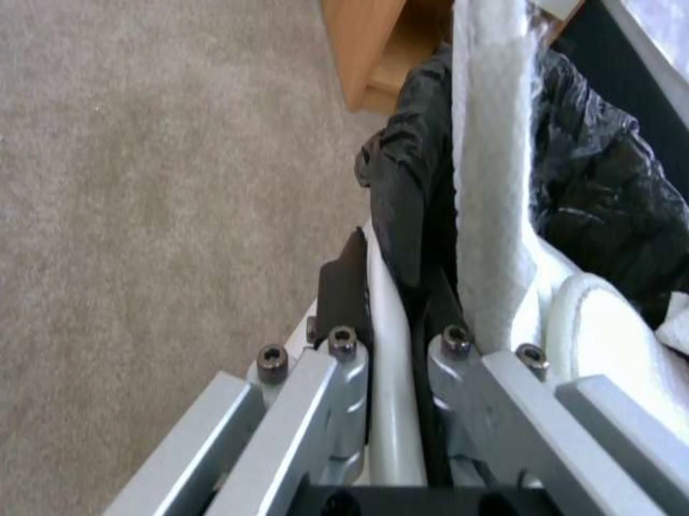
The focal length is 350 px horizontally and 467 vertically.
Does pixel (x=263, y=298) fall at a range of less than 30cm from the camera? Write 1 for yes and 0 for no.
0
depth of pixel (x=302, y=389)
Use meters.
0.075m
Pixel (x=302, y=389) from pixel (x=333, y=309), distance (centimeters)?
2.9cm
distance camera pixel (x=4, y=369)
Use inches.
13.3in
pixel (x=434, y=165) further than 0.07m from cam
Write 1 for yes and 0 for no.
1
